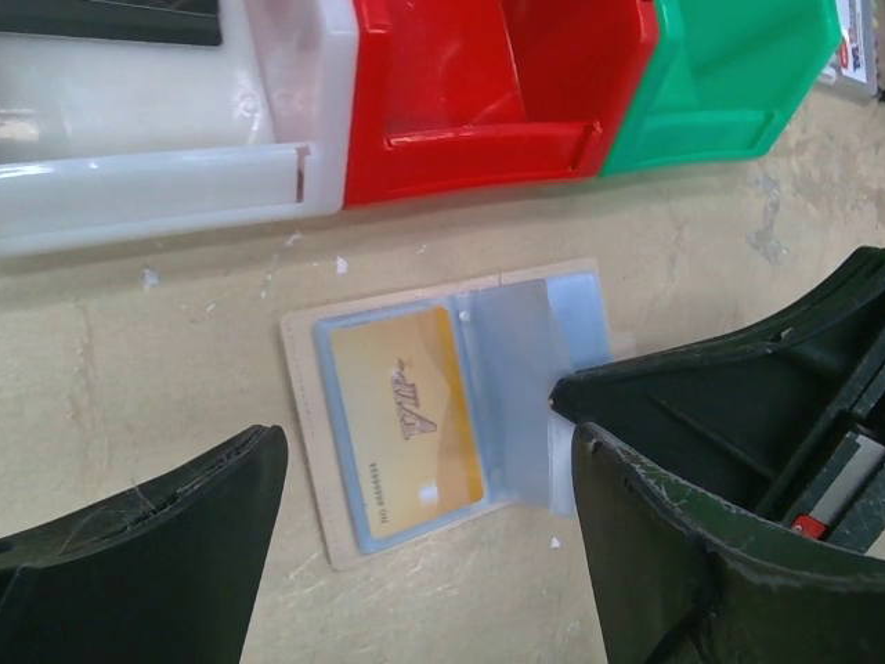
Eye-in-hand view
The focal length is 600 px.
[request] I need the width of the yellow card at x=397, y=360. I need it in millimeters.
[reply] To fit around the yellow card at x=397, y=360, the fingers should spread 53 millimeters.
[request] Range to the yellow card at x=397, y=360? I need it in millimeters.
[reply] The range from the camera to the yellow card at x=397, y=360 is 252 millimeters.
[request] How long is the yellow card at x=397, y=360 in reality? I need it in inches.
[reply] At full length, the yellow card at x=397, y=360 measures close to 3.4 inches.
